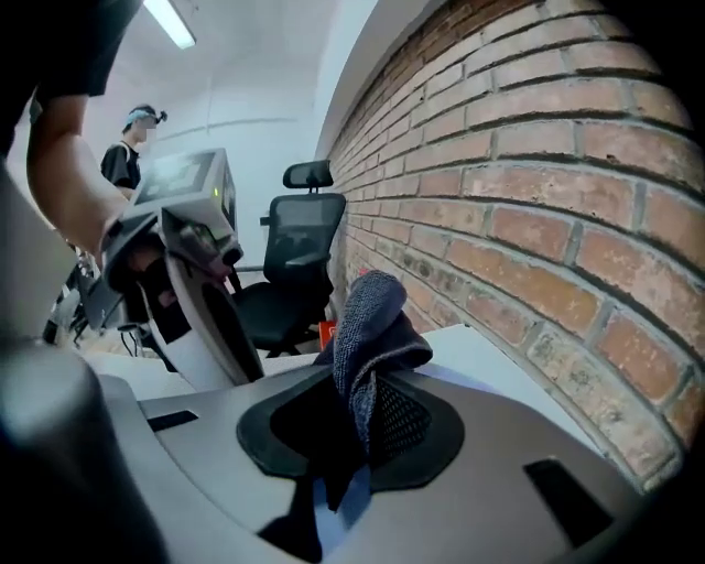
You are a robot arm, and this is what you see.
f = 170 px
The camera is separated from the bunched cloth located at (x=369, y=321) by 9cm.
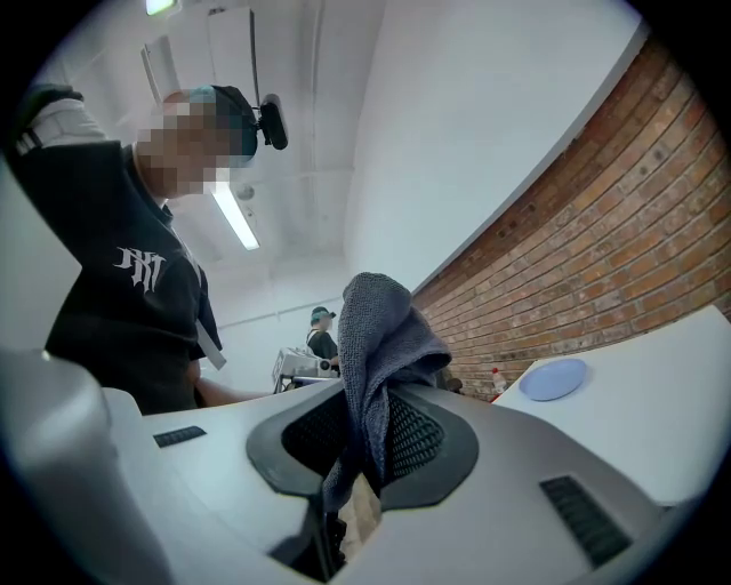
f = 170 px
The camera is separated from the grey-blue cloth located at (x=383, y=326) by 10cm.
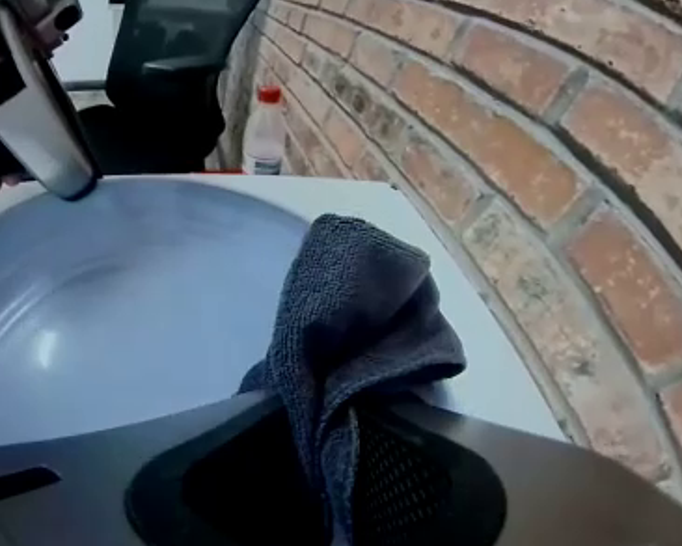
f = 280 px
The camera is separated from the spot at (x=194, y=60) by 43cm.
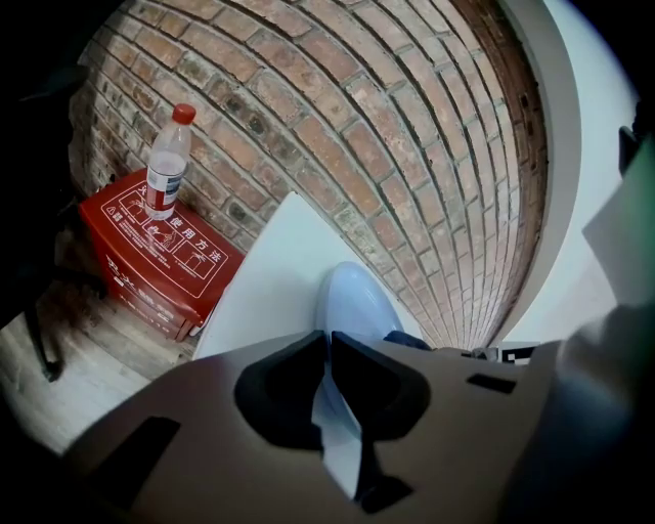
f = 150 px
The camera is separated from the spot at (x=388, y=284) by 48cm.
